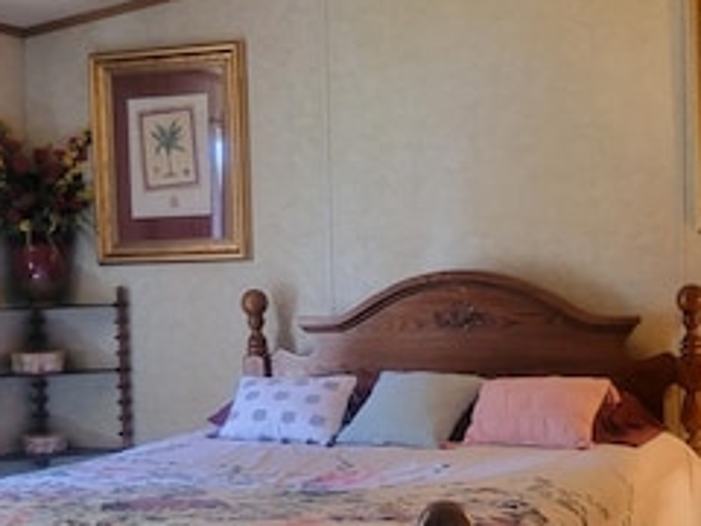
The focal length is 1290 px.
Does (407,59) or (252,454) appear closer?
(252,454)

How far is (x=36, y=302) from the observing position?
5.24 m

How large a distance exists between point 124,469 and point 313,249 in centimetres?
140

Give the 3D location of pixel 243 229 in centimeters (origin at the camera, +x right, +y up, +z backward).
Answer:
(-40, 13, -498)

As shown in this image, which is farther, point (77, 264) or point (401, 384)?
point (77, 264)

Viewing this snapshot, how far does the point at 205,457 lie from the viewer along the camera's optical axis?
156 inches

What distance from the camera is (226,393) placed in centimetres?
504

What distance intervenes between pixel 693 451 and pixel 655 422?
6.3 inches

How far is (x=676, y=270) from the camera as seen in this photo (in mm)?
4246

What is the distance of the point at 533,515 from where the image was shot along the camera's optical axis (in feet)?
9.42

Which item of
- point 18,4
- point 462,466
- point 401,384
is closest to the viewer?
point 462,466

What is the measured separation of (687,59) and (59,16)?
98.8 inches

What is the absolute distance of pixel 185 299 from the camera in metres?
5.13

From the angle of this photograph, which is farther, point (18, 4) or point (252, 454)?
point (18, 4)

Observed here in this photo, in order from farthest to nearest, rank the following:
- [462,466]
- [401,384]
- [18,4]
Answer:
1. [18,4]
2. [401,384]
3. [462,466]

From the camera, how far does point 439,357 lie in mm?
4505

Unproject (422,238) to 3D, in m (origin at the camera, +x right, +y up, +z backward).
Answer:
(0.26, 0.09, -4.68)

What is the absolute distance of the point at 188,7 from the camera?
513 cm

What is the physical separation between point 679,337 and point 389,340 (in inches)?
40.3

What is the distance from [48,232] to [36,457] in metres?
0.89

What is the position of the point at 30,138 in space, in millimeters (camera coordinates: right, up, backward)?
(-1291, 501, -5425)

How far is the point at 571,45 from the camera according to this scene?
174 inches

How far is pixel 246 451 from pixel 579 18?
184 cm
